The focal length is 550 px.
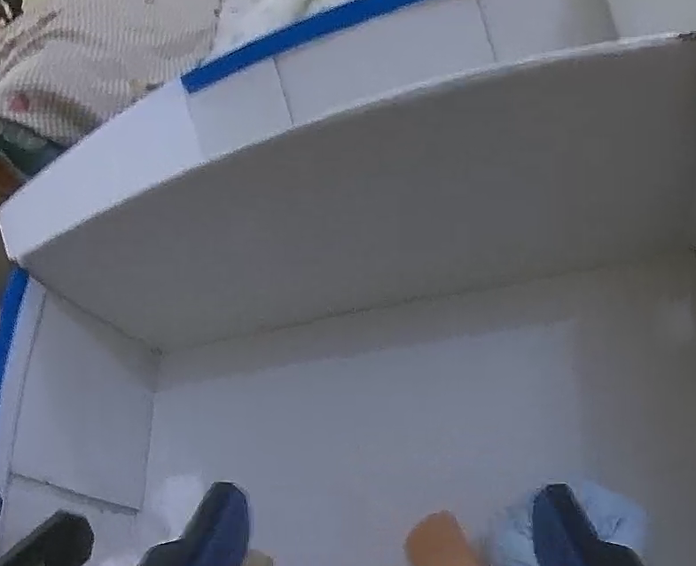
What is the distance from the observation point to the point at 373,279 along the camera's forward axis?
261 millimetres

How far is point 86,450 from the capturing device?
0.883 ft

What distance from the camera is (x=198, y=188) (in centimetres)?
21.2

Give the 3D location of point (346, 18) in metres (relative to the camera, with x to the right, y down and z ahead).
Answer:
(-0.005, -0.202, 0.381)

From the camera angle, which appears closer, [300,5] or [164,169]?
[164,169]

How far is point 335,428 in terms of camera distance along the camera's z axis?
25.9 centimetres

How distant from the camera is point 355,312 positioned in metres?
0.29

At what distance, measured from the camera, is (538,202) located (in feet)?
0.68

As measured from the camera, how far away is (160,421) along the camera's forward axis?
0.32 metres

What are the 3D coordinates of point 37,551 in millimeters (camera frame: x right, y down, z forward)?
(-92, 73, 125)

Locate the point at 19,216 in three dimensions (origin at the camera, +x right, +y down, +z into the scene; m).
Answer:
(-0.185, -0.043, 0.267)

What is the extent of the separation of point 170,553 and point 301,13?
2.606 ft

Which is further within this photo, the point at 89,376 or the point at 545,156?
the point at 89,376

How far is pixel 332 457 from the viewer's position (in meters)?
0.25

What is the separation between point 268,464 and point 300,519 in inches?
1.40

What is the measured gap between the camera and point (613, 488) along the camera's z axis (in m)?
0.19

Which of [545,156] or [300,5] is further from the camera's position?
[300,5]

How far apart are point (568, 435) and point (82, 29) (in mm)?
660

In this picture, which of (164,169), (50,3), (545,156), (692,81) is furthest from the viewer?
(50,3)

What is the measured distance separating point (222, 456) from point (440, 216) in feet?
0.57

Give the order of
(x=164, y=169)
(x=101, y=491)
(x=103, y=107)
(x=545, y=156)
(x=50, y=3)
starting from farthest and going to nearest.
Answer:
(x=50, y=3) > (x=103, y=107) > (x=164, y=169) > (x=101, y=491) > (x=545, y=156)

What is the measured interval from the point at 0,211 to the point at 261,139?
174mm

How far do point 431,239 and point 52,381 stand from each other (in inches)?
8.24
